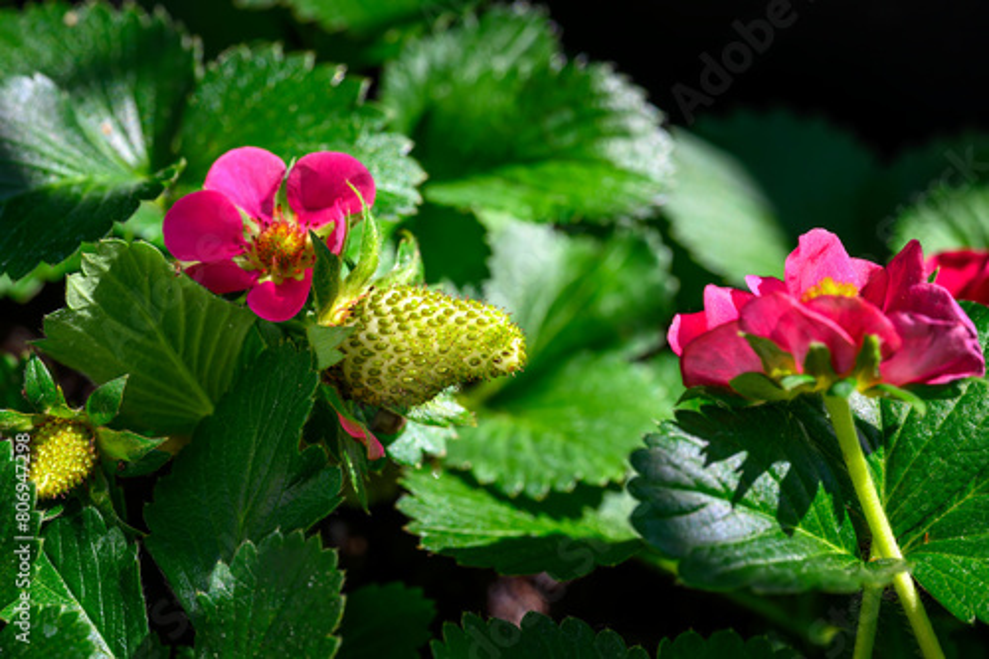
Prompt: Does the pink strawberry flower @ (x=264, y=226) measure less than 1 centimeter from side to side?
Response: No

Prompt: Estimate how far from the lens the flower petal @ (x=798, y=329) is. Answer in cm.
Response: Roughly 23.0 centimeters from the viewpoint.

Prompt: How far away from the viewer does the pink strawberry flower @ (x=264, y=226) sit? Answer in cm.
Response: 26.3 centimeters from the camera.

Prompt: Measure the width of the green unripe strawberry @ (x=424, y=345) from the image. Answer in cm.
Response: Something like 1.8 centimeters.

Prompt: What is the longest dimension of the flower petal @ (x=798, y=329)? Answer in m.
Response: Probably 0.018 meters.

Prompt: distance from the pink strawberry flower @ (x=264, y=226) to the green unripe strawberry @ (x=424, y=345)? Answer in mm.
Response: Estimated: 39 millimeters.

